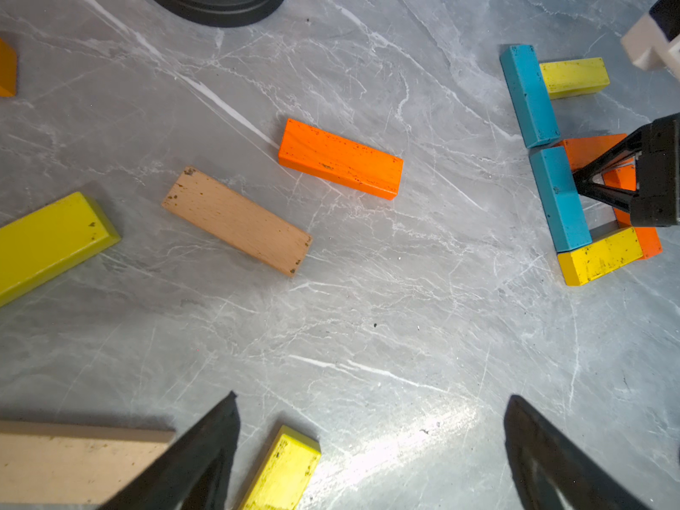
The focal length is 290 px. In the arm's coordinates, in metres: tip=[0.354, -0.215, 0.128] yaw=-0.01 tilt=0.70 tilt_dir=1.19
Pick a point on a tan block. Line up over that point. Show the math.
Tan block: at (236, 221)
Going straight down, the gripper lands at: (328, 356)
Offset right in the image ≈ -0.062 m
Offset up in the image ≈ 0.081 m
Image right, in the arm's axes = (cos(yaw), sin(yaw)) = (cos(-0.01), sin(-0.01)) = (1.000, -0.010)
Image up, in the arm's axes = (-sin(yaw), cos(yaw)) = (0.010, 1.000)
Move = offset right × image right + offset up × image up = -0.062 × (1.000, -0.010) + 0.081 × (0.010, 1.000) = (-0.061, 0.082) m
New position = tip + move = (0.354, -0.215) + (-0.061, 0.082) = (0.293, -0.133) m
Distance to move = √((-0.061)² + 0.082²) = 0.102 m
Lined up before the move (within 0.02 m)? 0.102 ≥ 0.02, so no
